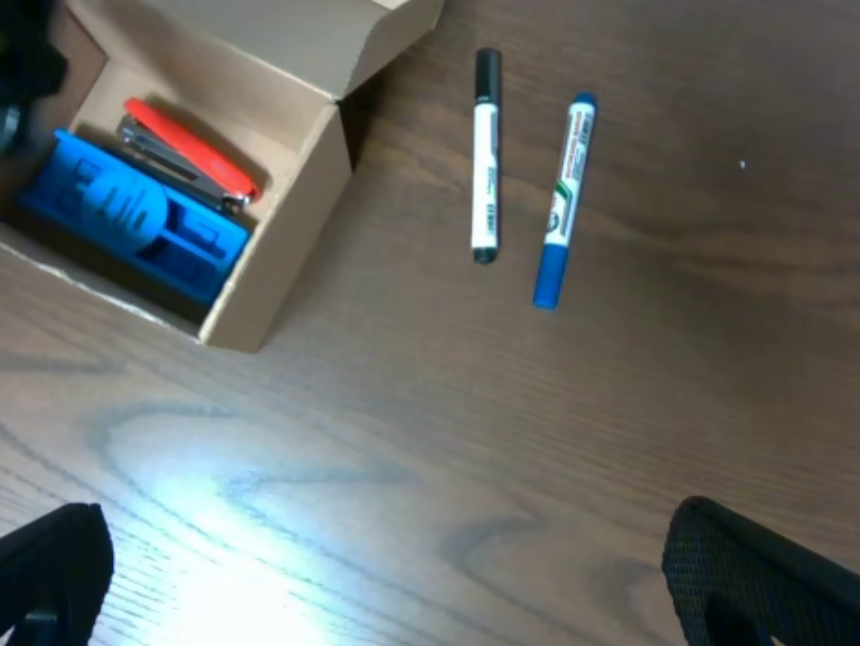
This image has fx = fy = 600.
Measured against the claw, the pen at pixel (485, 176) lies right.
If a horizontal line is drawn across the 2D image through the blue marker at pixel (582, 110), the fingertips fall below it.
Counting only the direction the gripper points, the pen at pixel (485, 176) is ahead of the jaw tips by 302 millimetres.
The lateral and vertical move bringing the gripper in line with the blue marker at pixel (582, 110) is 124 millimetres right and 40 millimetres up.
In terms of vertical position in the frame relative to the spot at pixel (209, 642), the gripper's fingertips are further up.
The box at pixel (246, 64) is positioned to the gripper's left.
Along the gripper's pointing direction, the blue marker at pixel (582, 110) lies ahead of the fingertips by 323 millimetres.
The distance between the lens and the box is 300 millimetres.
